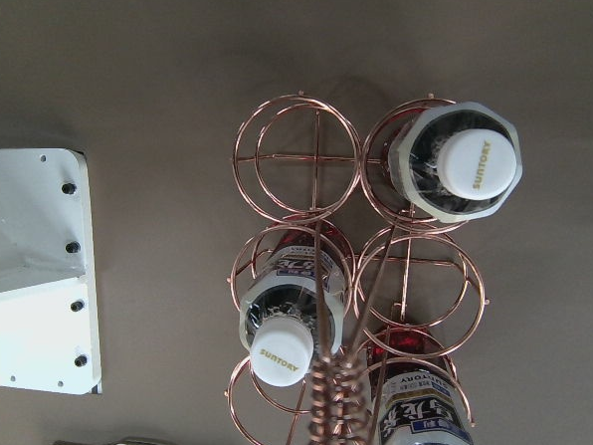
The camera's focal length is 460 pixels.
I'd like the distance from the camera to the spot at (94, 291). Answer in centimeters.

46.4

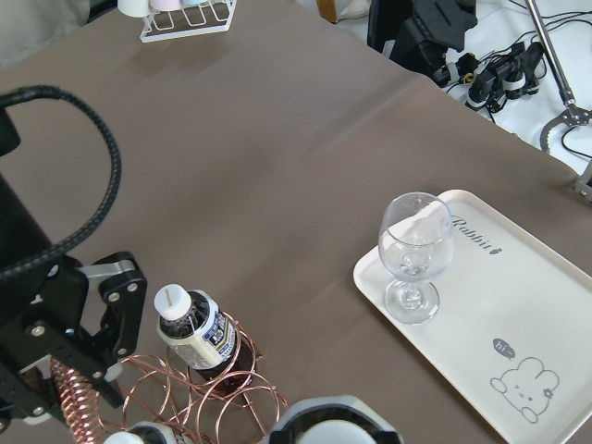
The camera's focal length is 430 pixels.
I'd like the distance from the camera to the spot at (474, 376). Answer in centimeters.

49.9

